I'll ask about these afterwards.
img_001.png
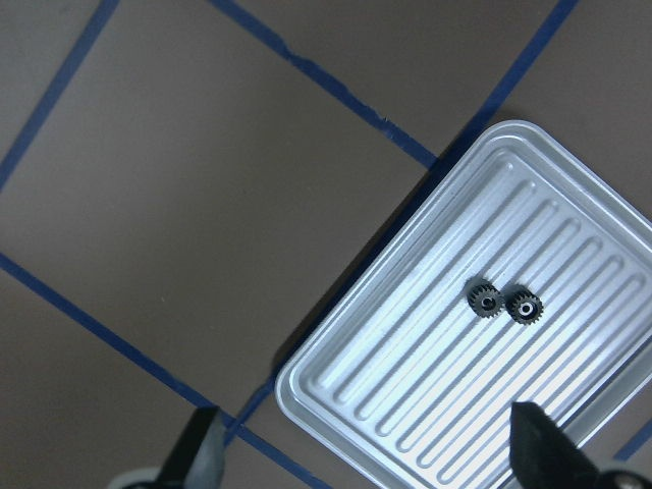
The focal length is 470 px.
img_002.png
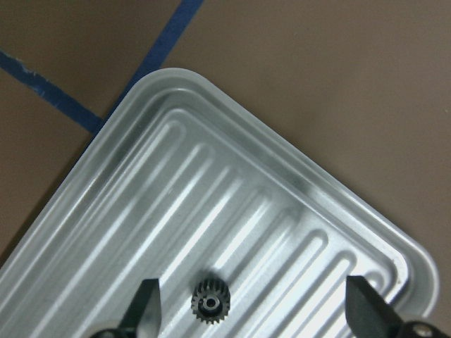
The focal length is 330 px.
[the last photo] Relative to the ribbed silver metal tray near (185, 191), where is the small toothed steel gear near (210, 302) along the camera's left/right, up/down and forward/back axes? Right 1.4 cm, down 6.0 cm, back 0.4 cm.
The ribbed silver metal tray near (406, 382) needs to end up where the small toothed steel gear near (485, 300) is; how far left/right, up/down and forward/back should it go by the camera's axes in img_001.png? Right 5.0 cm, up 6.1 cm, back 1.9 cm.
